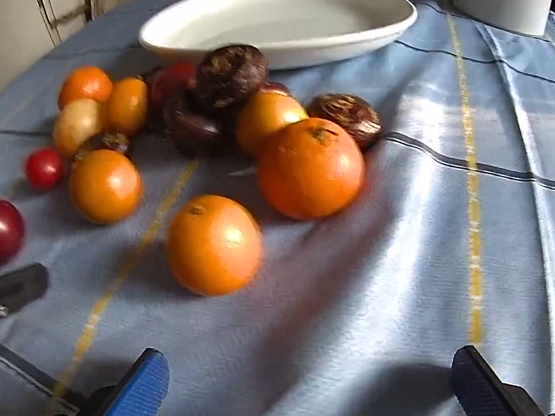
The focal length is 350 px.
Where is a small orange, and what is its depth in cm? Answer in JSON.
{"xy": [212, 245], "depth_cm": 11.6}
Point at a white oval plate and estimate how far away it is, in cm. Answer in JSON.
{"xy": [301, 21], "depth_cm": 30.8}
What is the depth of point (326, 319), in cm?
12.8
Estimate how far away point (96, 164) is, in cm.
14.3
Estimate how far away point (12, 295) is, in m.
0.113
